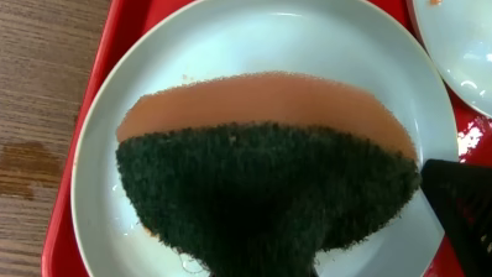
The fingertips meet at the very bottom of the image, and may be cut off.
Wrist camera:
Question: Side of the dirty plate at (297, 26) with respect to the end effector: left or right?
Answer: right

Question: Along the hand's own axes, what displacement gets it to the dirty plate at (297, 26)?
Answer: 15 millimeters right, then 30 millimeters up, then 123 millimeters forward

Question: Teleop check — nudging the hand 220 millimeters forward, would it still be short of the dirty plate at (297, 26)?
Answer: nope

